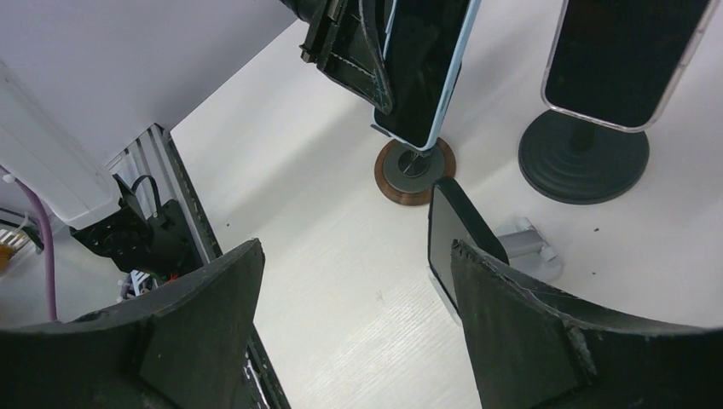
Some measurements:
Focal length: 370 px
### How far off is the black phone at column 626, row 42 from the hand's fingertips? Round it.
around 21 cm

